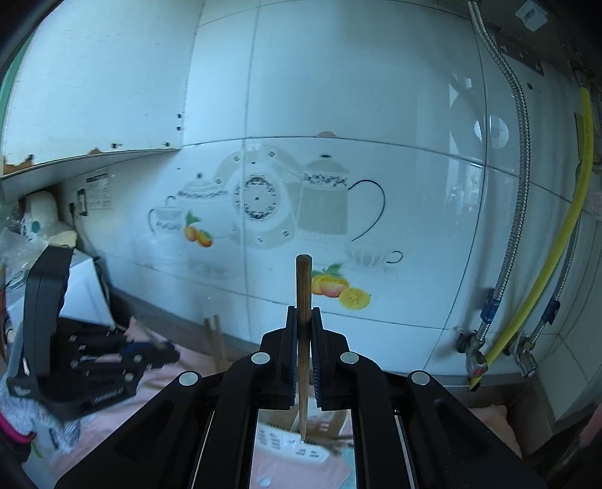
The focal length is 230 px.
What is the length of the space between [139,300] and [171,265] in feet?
0.713

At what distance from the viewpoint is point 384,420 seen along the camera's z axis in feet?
0.155

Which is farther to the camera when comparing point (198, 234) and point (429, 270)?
point (198, 234)

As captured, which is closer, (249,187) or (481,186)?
(481,186)

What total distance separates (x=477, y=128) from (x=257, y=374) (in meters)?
0.338

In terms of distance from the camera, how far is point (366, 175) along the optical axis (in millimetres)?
265

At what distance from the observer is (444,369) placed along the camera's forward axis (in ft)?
1.071

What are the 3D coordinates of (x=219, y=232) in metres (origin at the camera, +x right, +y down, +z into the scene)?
(-0.128, -0.038, 0.353)

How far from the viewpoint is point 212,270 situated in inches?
15.17

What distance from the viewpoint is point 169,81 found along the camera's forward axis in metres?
0.241

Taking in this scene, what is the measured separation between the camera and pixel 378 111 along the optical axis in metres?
0.231

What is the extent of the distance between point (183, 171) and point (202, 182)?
0.049 metres

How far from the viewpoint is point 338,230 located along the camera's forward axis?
0.984 ft

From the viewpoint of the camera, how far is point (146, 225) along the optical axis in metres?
0.401

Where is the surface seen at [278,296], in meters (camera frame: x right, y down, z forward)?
(-0.034, 0.065, 0.363)

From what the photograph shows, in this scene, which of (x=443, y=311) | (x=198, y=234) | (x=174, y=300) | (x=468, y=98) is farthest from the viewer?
(x=174, y=300)

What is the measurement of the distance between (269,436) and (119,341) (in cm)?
23.3
